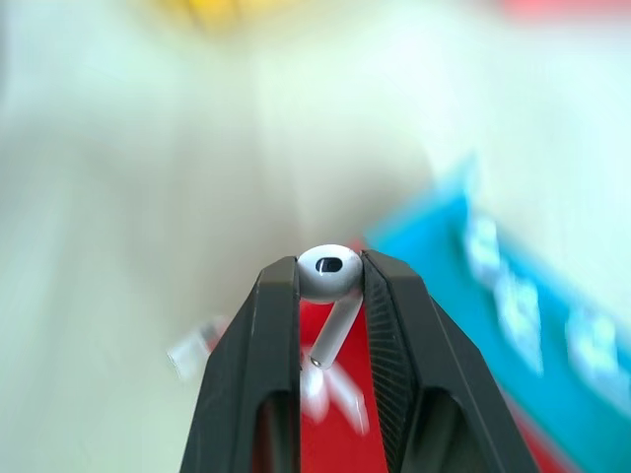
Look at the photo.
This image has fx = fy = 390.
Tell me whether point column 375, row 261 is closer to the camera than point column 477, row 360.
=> no
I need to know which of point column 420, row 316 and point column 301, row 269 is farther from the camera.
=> point column 301, row 269
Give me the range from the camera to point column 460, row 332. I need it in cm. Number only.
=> 6.6
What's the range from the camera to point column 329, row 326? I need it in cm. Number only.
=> 10.9
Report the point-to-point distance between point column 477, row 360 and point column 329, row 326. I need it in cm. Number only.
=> 5.2
